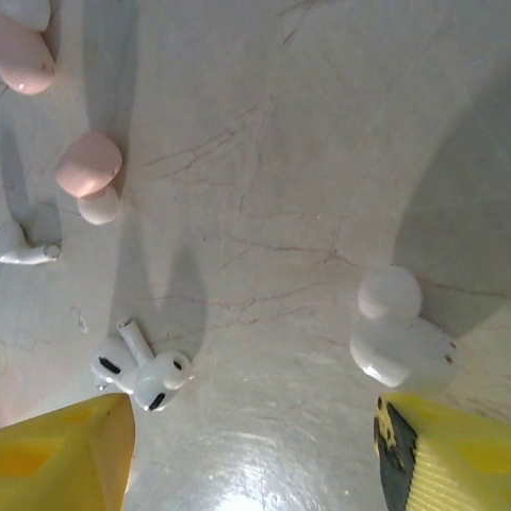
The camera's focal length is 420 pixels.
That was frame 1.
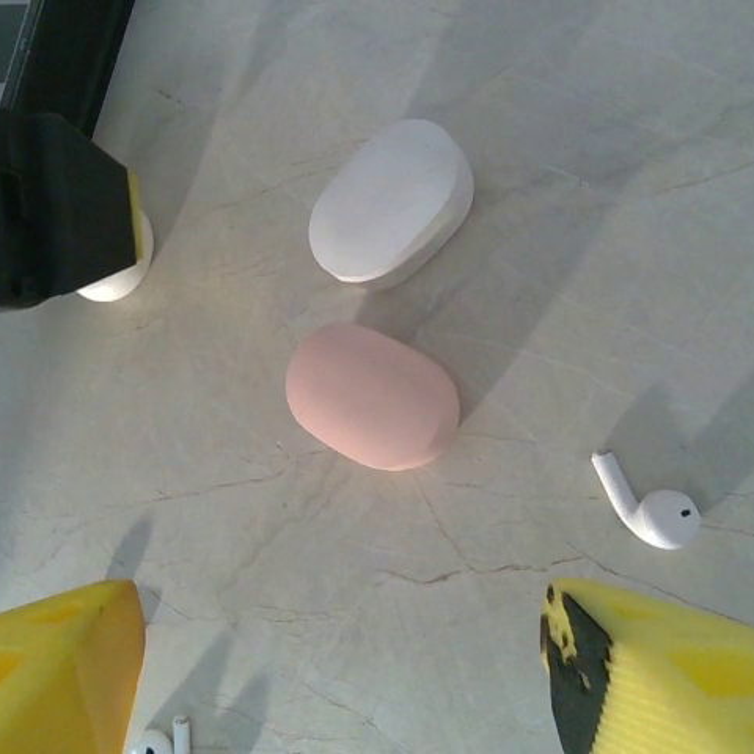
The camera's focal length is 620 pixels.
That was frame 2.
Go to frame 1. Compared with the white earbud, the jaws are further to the right in the image.
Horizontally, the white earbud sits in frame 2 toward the right.
